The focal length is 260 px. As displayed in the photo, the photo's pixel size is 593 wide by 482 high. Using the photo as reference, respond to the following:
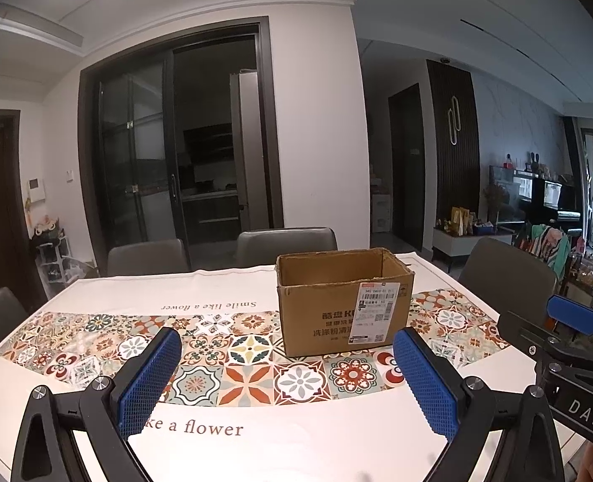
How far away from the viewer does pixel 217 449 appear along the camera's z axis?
0.25 m

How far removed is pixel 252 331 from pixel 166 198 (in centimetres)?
151.5

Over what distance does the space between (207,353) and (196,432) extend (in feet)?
0.62

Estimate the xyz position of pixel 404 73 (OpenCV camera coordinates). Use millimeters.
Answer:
(1379, -2132, 2554)

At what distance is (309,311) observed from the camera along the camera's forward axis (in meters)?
0.40

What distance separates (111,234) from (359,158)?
6.439 feet

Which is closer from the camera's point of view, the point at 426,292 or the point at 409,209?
the point at 426,292

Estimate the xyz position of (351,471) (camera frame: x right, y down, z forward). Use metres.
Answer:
(0.071, 0.275, 0.211)

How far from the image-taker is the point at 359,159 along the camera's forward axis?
1586mm

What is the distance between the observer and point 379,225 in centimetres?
371.1

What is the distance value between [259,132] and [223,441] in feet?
5.49

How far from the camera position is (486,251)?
2.059 feet

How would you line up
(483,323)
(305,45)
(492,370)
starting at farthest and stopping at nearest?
1. (305,45)
2. (483,323)
3. (492,370)

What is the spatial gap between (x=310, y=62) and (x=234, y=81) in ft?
1.94

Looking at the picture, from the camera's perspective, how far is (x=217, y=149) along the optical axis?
343.6cm

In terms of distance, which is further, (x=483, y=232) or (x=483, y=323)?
(x=483, y=232)

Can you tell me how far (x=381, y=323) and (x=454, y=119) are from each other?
8.994 ft

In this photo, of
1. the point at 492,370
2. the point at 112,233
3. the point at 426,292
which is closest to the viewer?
the point at 492,370

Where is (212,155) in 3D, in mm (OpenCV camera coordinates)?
(-1203, -1252, 3459)

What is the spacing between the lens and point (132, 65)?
133.1 centimetres

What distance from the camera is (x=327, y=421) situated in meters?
0.29

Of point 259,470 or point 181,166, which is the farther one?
point 181,166

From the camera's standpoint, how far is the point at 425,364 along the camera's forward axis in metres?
0.08
